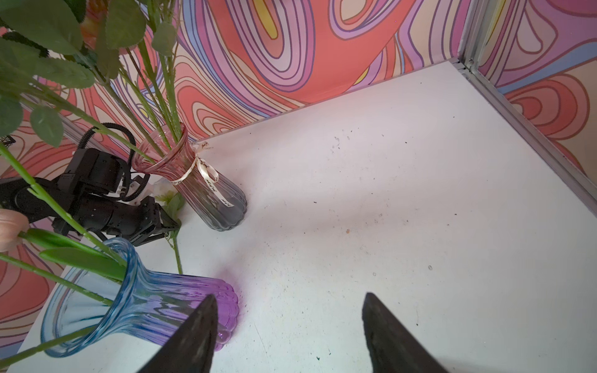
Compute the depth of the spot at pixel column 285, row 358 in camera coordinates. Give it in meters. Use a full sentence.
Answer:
From the viewpoint of this photo, the spot at pixel column 285, row 358 is 0.305 m away.
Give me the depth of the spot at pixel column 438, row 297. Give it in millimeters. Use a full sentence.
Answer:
From the lens, the spot at pixel column 438, row 297 is about 282 mm away.
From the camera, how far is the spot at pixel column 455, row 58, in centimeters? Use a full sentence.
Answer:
The spot at pixel column 455, row 58 has a depth from the camera of 53.6 cm.
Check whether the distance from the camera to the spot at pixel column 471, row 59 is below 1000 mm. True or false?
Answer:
true
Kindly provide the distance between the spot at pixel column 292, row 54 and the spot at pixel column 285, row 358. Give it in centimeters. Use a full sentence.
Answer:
The segment joining the spot at pixel column 292, row 54 and the spot at pixel column 285, row 358 has a length of 61.2 cm.
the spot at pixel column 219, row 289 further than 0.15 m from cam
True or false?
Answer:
true
